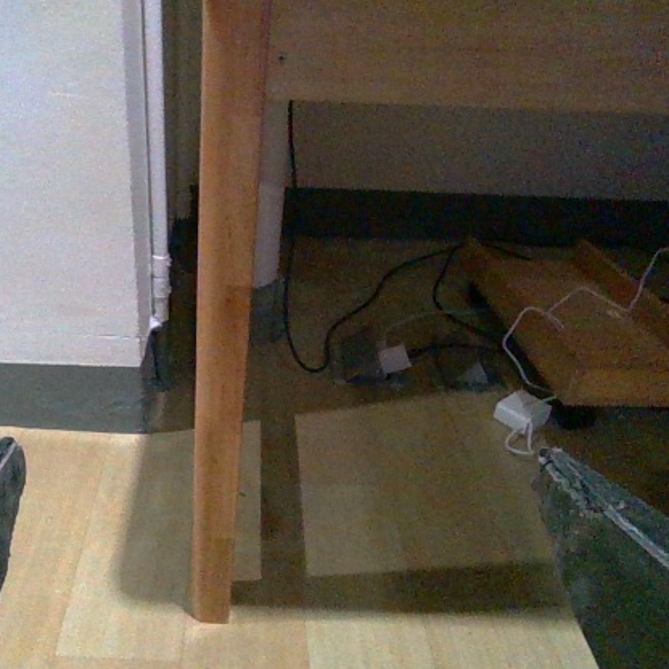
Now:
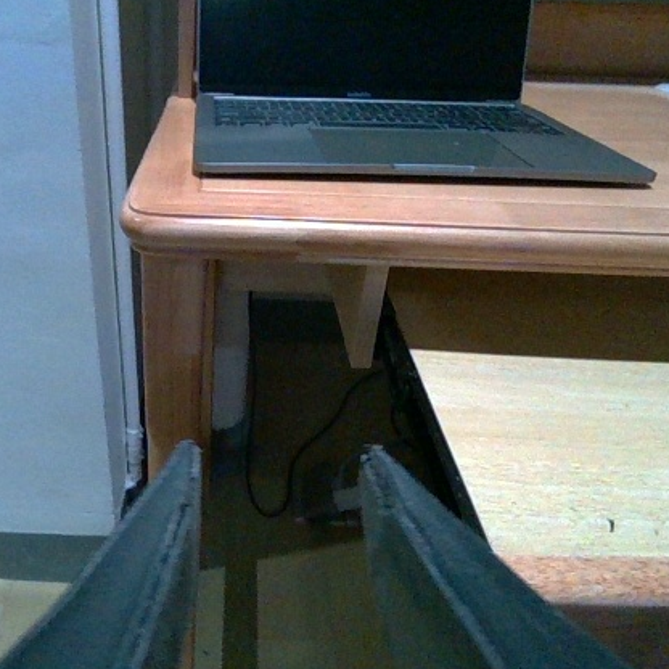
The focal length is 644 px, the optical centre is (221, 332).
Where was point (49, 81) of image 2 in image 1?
[90, 20]
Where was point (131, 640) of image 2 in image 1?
on the gripper
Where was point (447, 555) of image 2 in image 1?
on the gripper
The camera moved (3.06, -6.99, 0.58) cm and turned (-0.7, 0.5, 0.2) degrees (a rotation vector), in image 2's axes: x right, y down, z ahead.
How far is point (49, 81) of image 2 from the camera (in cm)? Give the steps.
In image 1: (90, 20)
Lens distortion: small
Without the rotation = (90, 20) rotated by (0.7, -0.5, -0.2) degrees = (82, 10)
Parallax in y = 10 − 81 = -71 px
Pixels from centre = 10 − 332 = -322 px
Depth = (focal length × move down − pixels from centre × move ahead) / parallax = (644 × (-6.99) − (-322) × 0.58) / (-71) = (-4501.56 − (-186.76)) / (-71) = -4314.8 / (-71) = 60.8 cm
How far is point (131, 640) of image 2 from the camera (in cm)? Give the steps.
In image 1: it moves with the camera, so can't triangulate
Estimated depth ≈ 6.2 cm
